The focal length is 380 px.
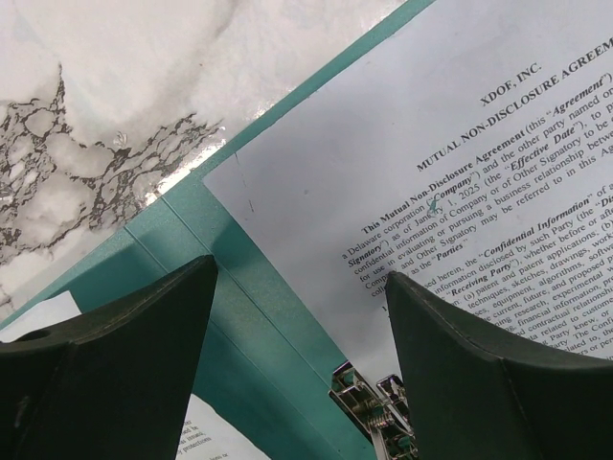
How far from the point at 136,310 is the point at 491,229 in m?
0.124

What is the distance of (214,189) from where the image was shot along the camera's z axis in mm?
142

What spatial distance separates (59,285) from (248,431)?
0.112 meters

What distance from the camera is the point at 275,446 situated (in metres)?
0.189

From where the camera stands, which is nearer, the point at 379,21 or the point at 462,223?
the point at 379,21

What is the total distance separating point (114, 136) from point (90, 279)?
0.064 meters

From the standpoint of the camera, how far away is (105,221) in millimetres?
150

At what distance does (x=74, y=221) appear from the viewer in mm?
151

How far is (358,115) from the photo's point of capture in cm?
12.9

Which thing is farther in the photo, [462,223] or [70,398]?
[462,223]

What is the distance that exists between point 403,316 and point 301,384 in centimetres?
7.6

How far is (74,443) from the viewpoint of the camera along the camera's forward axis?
2.69 inches

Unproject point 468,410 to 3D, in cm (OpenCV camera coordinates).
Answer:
(3.1, 3.4, 7.2)

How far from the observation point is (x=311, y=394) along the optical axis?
0.574 feet

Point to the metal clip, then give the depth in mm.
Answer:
(374, 407), 175 mm

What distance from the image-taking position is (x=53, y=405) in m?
0.061

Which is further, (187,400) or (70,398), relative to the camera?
(187,400)

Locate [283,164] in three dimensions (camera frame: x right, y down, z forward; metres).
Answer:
(-0.010, -0.026, 0.137)

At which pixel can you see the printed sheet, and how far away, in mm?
[461,181], 135 mm
